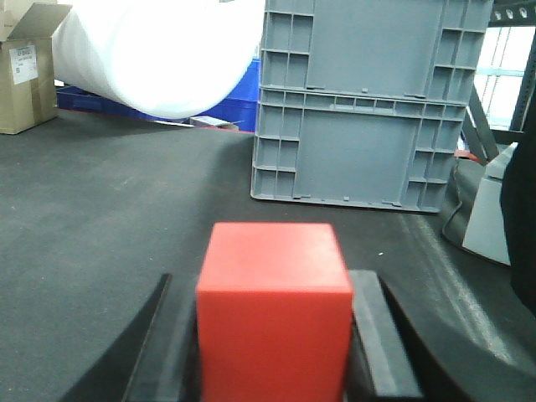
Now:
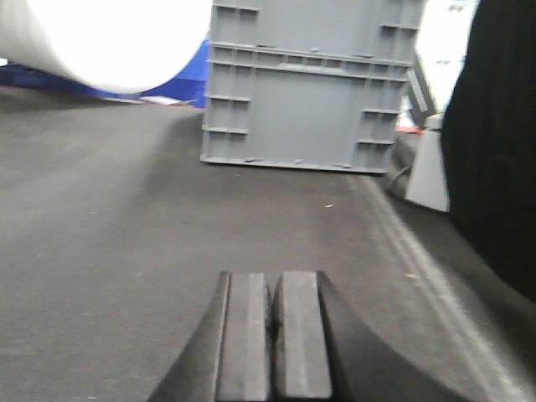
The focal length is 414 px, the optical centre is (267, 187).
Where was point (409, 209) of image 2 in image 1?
[466, 259]
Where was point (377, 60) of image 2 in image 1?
[430, 101]
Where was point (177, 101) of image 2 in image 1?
[225, 122]
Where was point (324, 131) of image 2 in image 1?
[375, 169]
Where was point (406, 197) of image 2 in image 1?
[463, 244]
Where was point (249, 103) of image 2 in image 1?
[298, 143]
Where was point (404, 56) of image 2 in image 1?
[459, 96]
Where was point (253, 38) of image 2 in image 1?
[303, 80]
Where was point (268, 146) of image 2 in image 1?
[317, 184]
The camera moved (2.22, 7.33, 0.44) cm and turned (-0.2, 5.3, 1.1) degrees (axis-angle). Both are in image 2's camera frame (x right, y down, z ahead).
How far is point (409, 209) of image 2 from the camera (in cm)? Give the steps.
In image 1: (466, 259)
Lens distortion: small
Without the rotation = (466, 259) rotated by (0.2, -5.3, -1.1) degrees = (422, 251)
Shift in y = 251 - 209 = 42 px
Pixels from centre = 251 - 187 = 64 px
Depth = (focal length * move down - pixels from centre * move ahead) / shift = (414 * 7.33 - 64 * 0.44) / 42 = (3034.62 - 28.16) / 42 = 3006.46 / 42 = 71.6 cm
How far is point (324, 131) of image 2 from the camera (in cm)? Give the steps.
In image 1: (375, 169)
Lens distortion: small
Without the rotation = (375, 169) rotated by (0.2, -5.3, -1.1) degrees = (335, 166)
Shift in y = 166 - 131 = 35 px
Pixels from centre = 166 - 187 = -21 px
Depth = (focal length * move down - pixels from centre * move ahead) / shift = (414 * 7.33 - (-21) * 0.44) / 35 = (3034.62 - (-9.24)) / 35 = 3043.86 / 35 = 87.0 cm
